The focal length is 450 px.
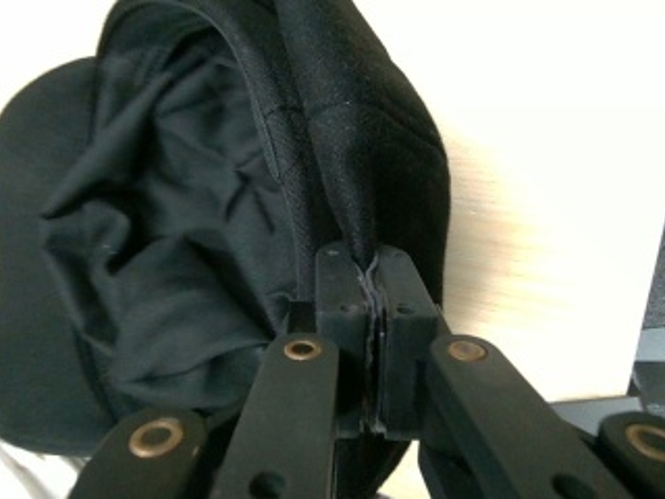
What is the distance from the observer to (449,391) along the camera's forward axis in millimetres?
65

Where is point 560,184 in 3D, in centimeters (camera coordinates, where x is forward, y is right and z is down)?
(18.1, 9.0, -2.6)

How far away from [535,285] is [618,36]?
100mm

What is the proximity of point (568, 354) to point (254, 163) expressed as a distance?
0.162 meters

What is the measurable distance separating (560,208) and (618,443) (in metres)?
0.142

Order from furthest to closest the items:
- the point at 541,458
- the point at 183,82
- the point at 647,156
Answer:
the point at 183,82 > the point at 647,156 > the point at 541,458

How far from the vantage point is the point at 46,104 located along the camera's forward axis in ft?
0.881

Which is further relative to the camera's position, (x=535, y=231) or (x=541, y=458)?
(x=535, y=231)

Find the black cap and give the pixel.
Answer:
(192,240)

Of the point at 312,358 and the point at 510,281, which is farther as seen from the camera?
the point at 510,281

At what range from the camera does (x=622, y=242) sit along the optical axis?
0.566 feet

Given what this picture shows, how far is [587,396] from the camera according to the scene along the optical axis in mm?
177

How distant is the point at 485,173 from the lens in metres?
0.192

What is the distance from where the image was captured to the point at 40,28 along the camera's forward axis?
30.2 cm

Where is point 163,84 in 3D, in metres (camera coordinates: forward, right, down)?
(0.232, -0.088, -0.086)

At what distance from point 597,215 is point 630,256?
1.9 cm

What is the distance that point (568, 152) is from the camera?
18.0cm

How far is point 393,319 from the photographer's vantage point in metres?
0.079
